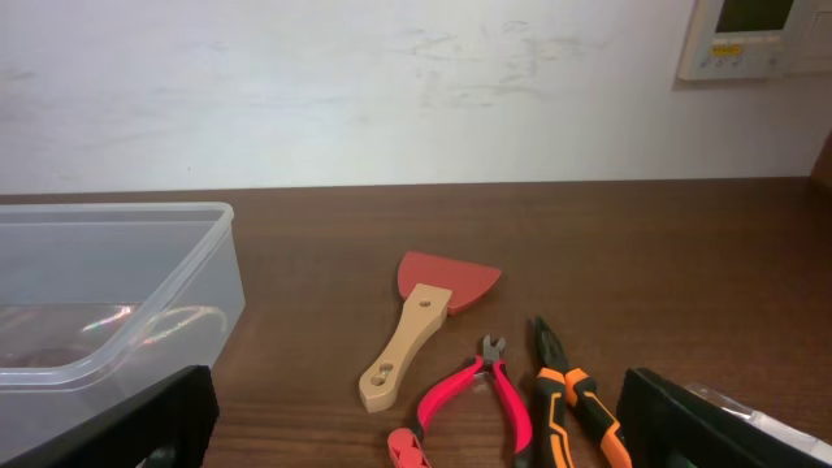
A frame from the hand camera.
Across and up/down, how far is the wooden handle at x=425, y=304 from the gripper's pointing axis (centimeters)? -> 1.0 to the right; 13.9 down
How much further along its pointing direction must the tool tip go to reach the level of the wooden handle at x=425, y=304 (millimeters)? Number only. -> 236
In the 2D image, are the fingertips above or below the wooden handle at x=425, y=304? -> below
